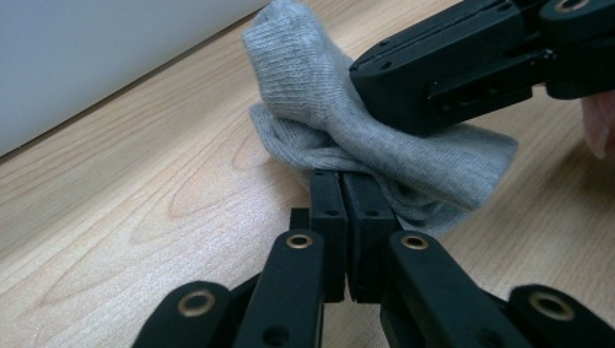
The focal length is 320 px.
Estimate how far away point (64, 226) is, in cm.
11.4
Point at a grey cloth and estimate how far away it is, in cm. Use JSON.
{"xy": [437, 171], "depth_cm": 7.1}
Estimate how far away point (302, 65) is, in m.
0.08
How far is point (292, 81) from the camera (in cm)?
8.2
